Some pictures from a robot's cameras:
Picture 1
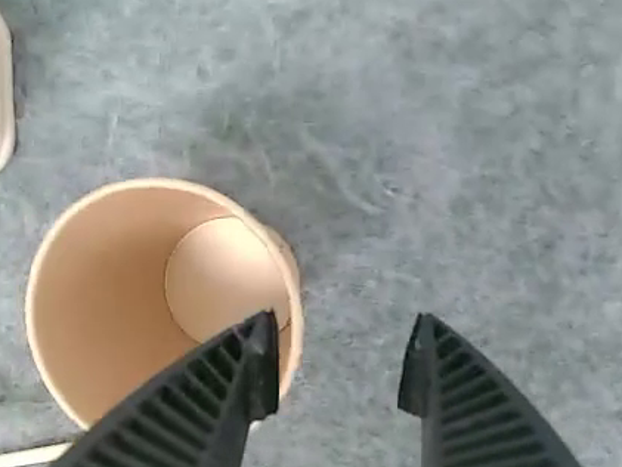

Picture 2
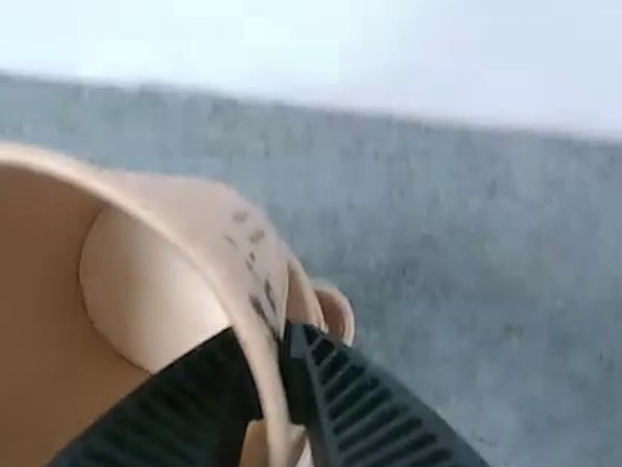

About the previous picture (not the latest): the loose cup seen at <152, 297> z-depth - 0.244 m
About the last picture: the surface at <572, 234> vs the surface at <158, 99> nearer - The surface at <572, 234>
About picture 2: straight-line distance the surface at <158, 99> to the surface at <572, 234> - 0.295 m
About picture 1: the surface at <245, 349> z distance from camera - 0.118 m
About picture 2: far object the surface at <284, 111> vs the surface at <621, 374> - The surface at <284, 111>
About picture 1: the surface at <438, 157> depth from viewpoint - 0.260 m
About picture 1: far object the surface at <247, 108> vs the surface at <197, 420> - The surface at <247, 108>
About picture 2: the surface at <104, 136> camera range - 0.469 m
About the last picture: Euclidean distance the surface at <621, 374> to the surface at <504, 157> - 0.151 m
